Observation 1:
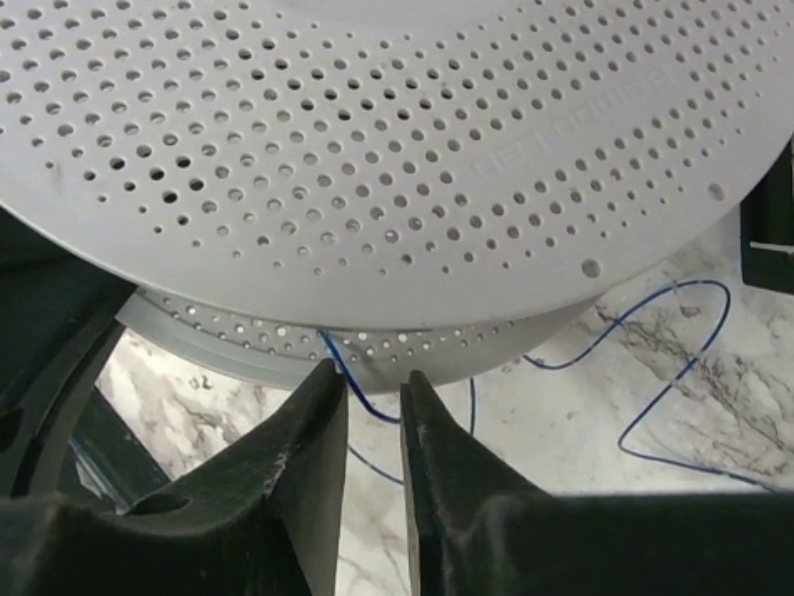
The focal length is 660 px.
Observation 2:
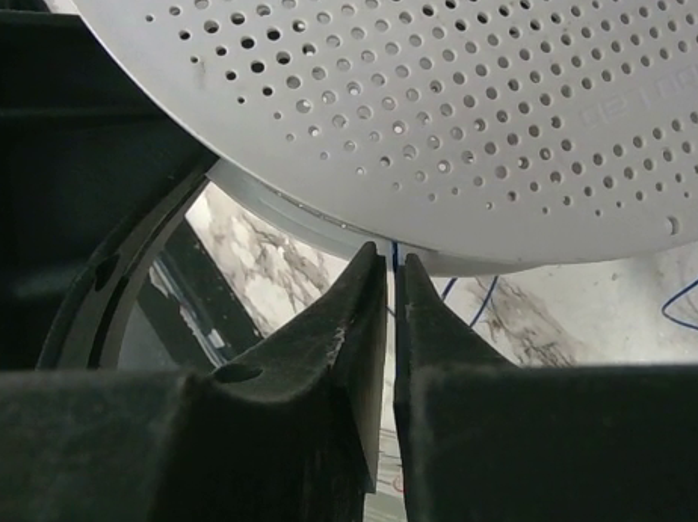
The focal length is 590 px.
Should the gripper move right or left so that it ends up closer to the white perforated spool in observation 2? right
